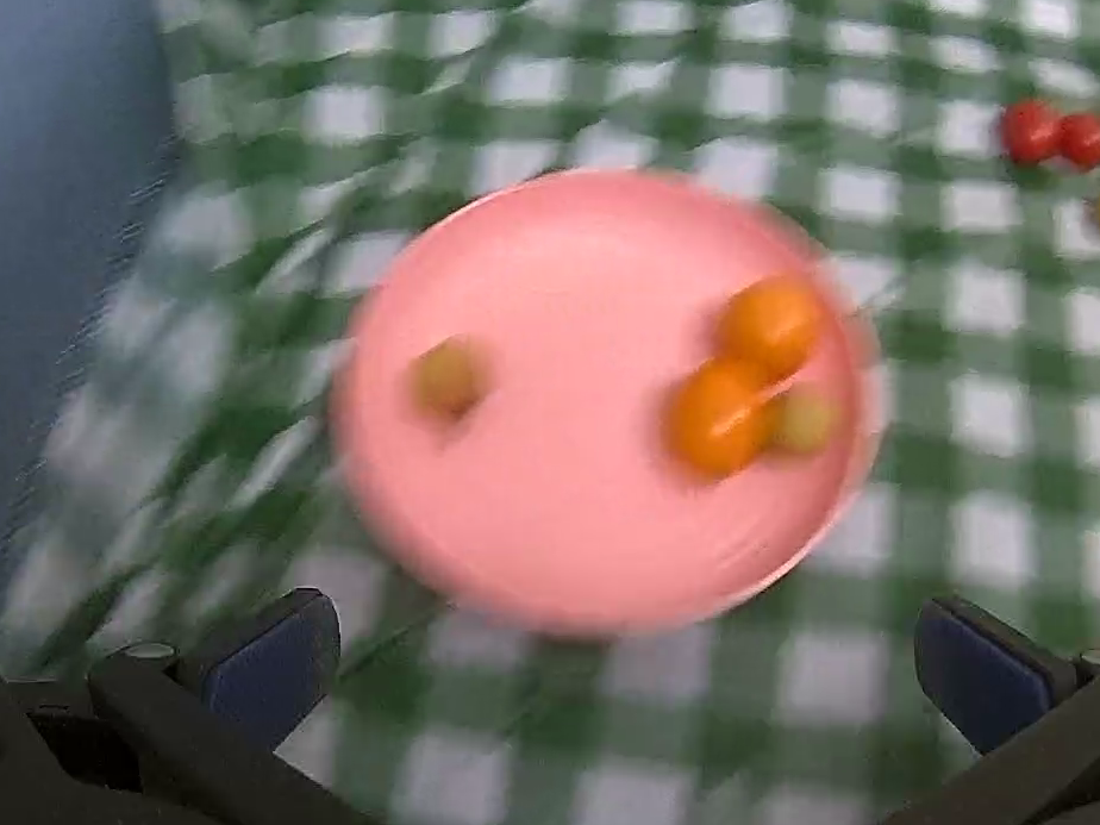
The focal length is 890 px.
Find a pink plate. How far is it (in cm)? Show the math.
Pixel: (562, 543)
Edges: (335, 402), (879, 402)
Apparent size = 879 - 335 = 544 px
Real size ~ 20.3 cm
Distance = focal length * real size / apparent size = 890 * 20.3 / 544 = 33.2 cm
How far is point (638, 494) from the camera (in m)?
0.327
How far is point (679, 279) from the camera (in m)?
0.373
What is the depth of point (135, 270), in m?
0.351
